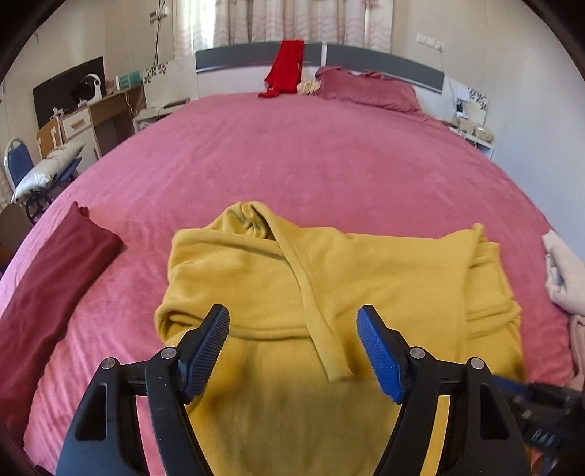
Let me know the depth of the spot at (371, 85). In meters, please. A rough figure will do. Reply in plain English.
The camera is 1.16 m from the spot at (371, 85).
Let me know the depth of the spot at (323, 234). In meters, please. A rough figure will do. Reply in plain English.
The camera is 0.25 m from the spot at (323, 234).
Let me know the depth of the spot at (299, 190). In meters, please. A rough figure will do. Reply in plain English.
The camera is 0.35 m from the spot at (299, 190).
